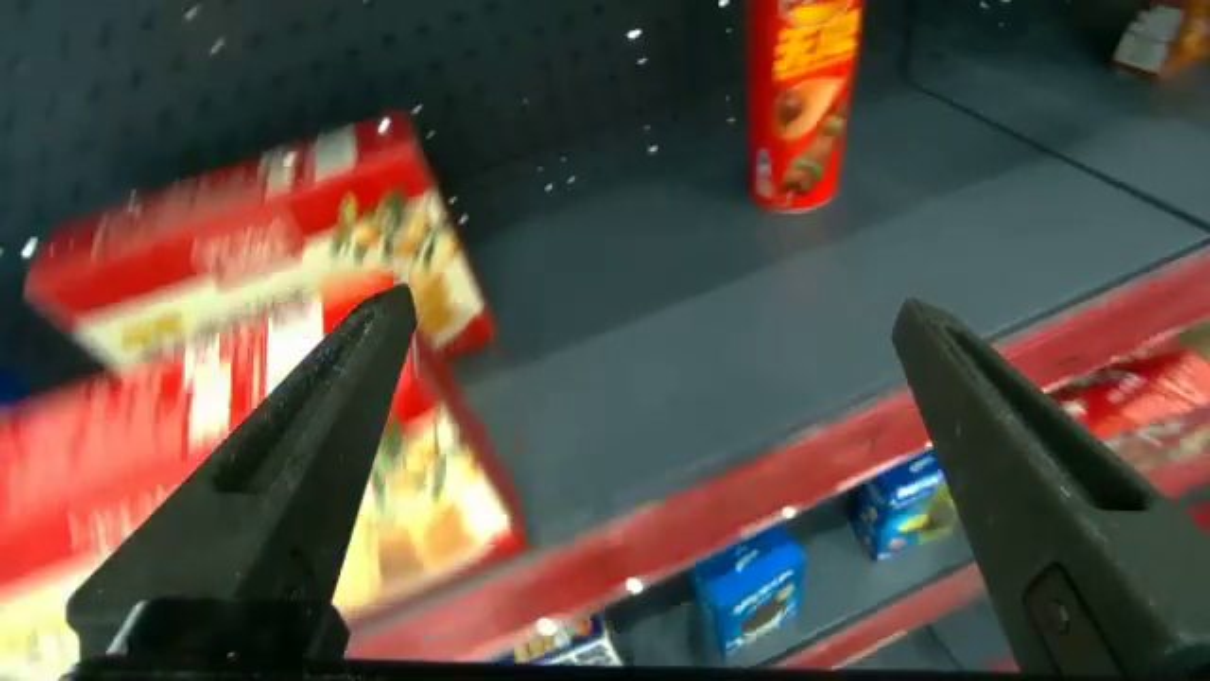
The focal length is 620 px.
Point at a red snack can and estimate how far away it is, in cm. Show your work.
Location: (804, 31)
Edges: (749, 105), (847, 105)
Apparent span = 847 − 749 = 98 px
Real span ≈ 6.5 cm
Depth = focal length × real span ÷ apparent span = 620 × 6.5 ÷ 98 = 41.1 cm
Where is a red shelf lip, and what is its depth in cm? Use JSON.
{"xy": [560, 583], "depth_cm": 32.4}
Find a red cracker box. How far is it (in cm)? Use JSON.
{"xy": [312, 218], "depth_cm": 32.4}
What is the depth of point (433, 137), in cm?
46.2
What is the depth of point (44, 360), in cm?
46.1
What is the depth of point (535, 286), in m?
0.460
